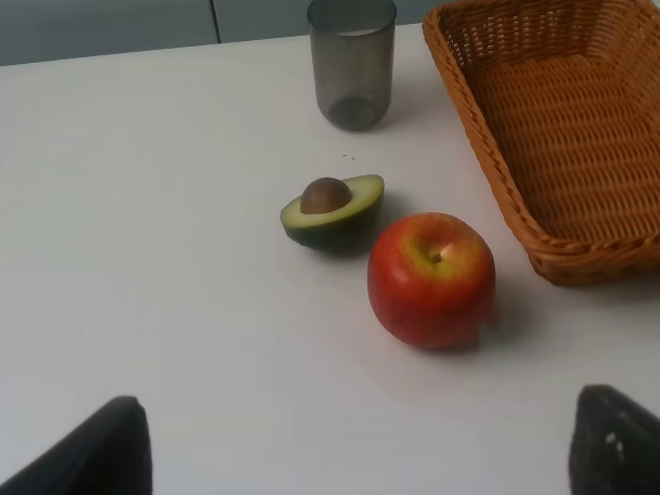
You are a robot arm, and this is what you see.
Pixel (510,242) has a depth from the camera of 492 mm.
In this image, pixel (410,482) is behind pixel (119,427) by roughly 269 mm.
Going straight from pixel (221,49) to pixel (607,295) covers 432 mm.
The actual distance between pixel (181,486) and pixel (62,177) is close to 291 mm.
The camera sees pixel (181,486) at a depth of 381 mm.
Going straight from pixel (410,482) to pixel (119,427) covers 300 mm.
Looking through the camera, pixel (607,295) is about 457 mm away.
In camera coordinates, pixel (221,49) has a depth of 664 mm.
